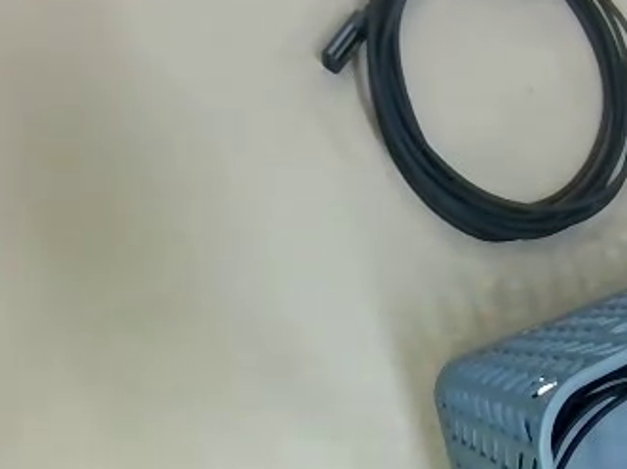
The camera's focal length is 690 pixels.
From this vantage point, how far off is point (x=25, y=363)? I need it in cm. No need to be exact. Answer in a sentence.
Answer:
The range from the camera to point (x=25, y=363) is 30 centimetres.
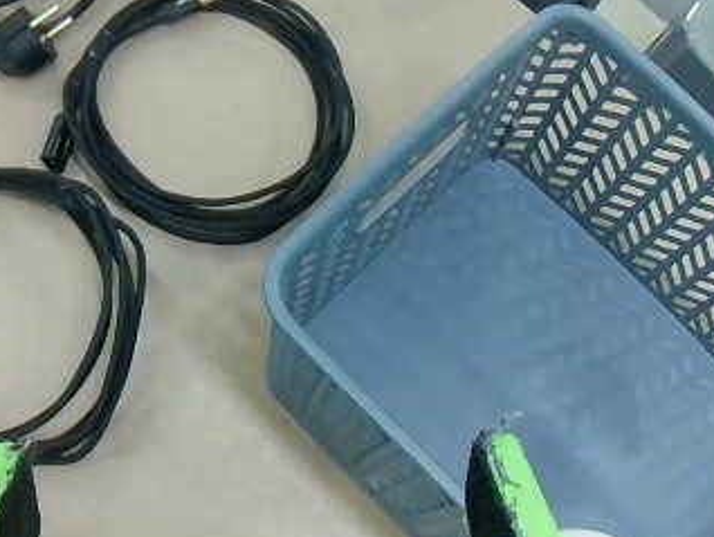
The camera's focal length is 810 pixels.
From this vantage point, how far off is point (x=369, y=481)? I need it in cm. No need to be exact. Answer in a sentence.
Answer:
The range from the camera to point (x=369, y=481) is 37 centimetres.
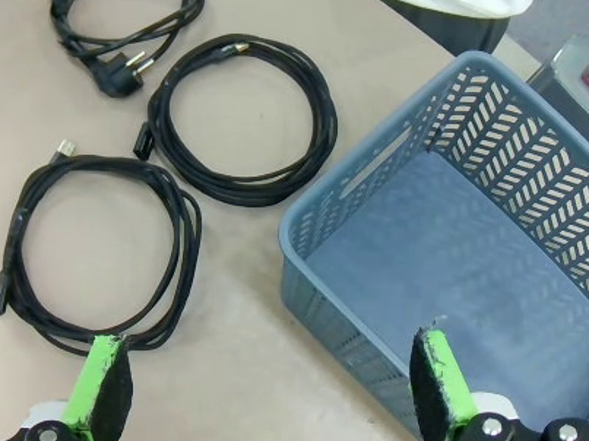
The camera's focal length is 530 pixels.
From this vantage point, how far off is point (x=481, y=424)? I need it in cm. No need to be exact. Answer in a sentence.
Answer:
The range from the camera to point (x=481, y=424) is 9 centimetres.
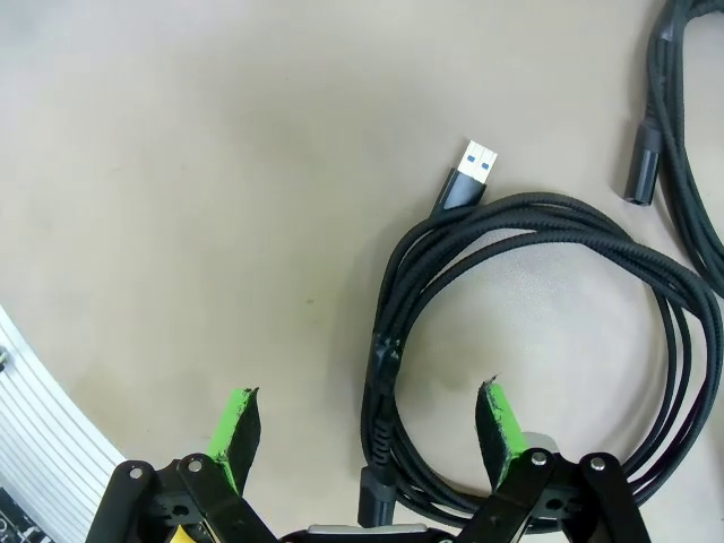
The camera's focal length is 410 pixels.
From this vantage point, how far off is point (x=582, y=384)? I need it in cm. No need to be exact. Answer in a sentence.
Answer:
The range from the camera to point (x=582, y=384) is 16 centimetres.
